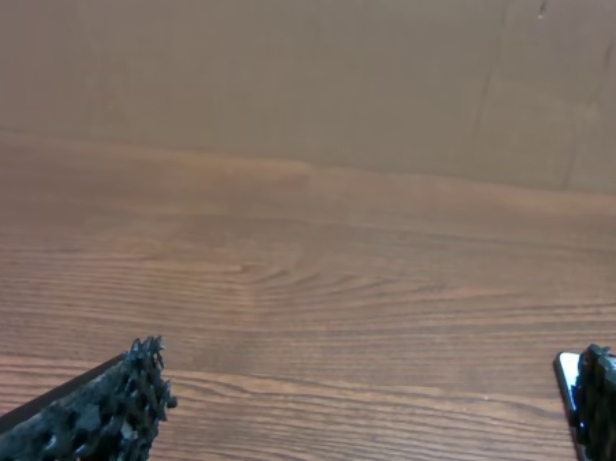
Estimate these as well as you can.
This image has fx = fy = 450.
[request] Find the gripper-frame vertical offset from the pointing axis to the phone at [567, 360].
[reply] Down 17.3 centimetres.
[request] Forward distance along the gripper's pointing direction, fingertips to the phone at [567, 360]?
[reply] 18.1 centimetres.
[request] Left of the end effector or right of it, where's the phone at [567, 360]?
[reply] Right.
